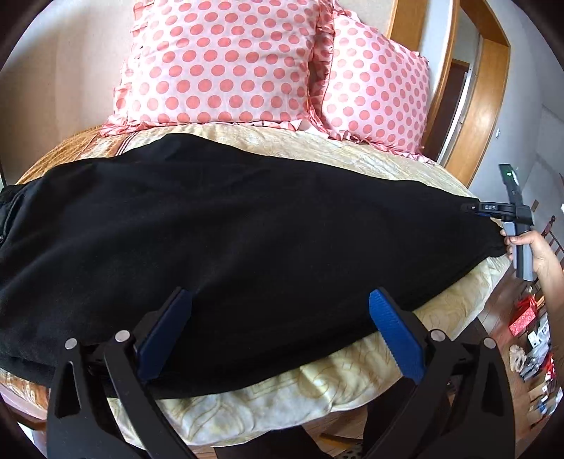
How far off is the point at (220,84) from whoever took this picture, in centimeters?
roughly 34.6 centimeters
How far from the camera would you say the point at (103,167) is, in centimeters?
roughly 15.8 centimeters
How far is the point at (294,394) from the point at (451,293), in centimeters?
roughly 17.3 centimeters
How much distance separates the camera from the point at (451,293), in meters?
roughly 0.153 meters
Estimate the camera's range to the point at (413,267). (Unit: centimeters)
roughly 16.2 centimeters
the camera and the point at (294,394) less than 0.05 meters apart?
no
